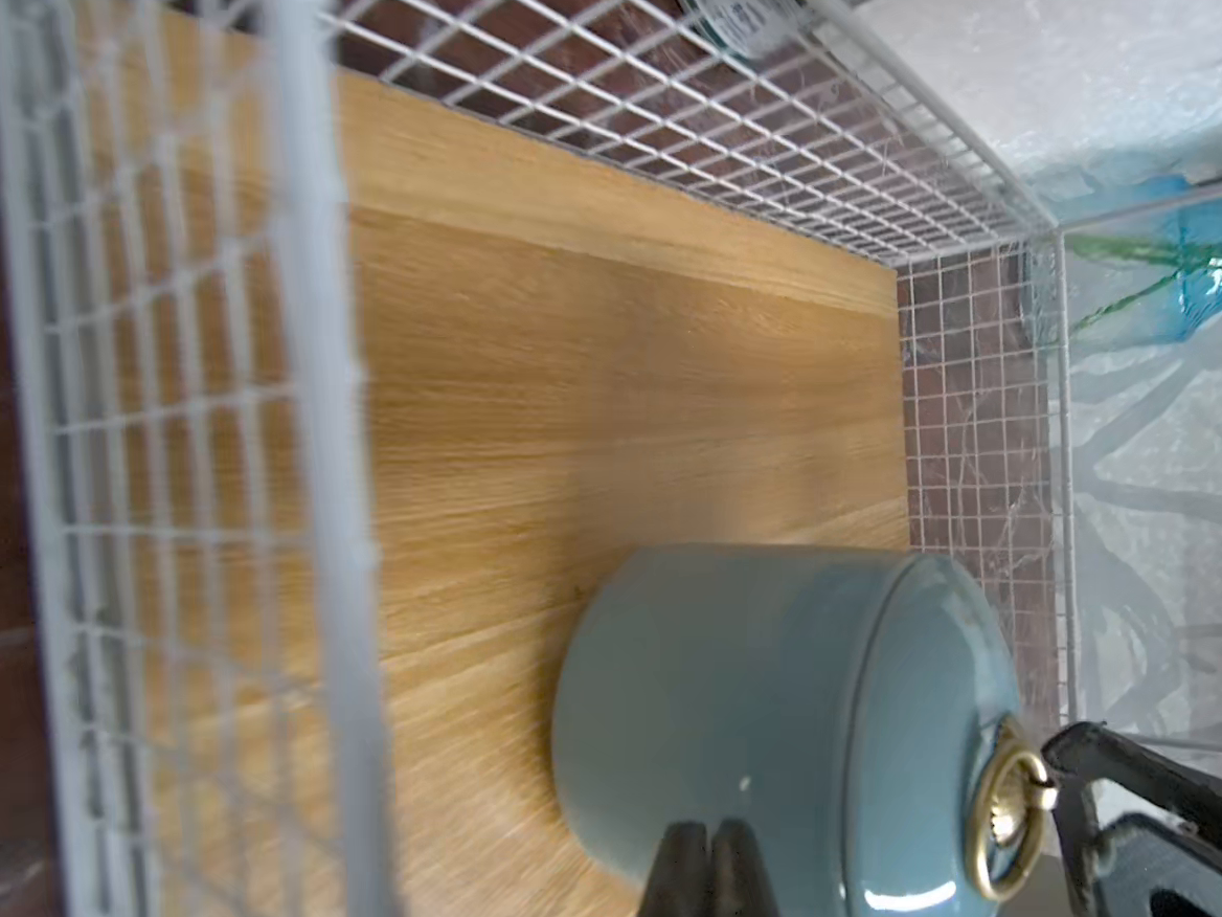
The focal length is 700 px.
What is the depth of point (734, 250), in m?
0.221
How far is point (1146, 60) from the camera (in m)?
0.421
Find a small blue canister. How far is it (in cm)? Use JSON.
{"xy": [787, 690], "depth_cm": 12.5}
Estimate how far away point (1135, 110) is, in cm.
48.9
